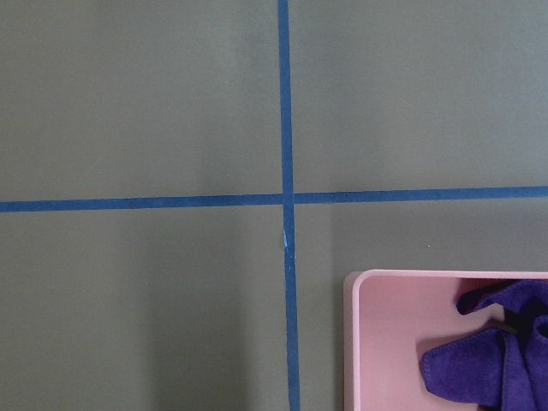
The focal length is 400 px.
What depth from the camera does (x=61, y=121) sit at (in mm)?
377

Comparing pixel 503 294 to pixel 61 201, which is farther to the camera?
pixel 61 201

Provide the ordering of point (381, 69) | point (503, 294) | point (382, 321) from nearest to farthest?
point (503, 294) < point (382, 321) < point (381, 69)

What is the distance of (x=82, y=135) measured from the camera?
0.375 meters

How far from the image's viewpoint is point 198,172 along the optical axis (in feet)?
1.213

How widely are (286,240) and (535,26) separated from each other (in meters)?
0.312

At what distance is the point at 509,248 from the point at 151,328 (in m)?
0.332

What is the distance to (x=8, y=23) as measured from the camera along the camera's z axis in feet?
1.266

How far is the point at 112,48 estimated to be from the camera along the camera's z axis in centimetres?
38.1

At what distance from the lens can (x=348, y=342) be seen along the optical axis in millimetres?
305

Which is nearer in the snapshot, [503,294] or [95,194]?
[503,294]

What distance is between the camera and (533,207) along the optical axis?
0.360 meters

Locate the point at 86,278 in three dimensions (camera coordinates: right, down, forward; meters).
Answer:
(-0.173, 0.069, 0.364)

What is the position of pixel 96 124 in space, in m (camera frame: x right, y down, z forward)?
(-0.170, -0.076, 0.376)

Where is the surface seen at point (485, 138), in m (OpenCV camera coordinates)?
(0.195, -0.061, 0.366)

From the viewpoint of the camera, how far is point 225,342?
356mm

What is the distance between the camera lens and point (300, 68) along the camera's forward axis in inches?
14.78

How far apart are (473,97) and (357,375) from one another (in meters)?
0.274

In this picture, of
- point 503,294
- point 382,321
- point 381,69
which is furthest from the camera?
point 381,69

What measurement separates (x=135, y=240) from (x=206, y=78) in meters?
0.166

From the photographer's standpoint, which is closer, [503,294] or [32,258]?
[503,294]

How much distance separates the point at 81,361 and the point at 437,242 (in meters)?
0.340

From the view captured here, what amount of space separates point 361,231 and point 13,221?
12.80 inches
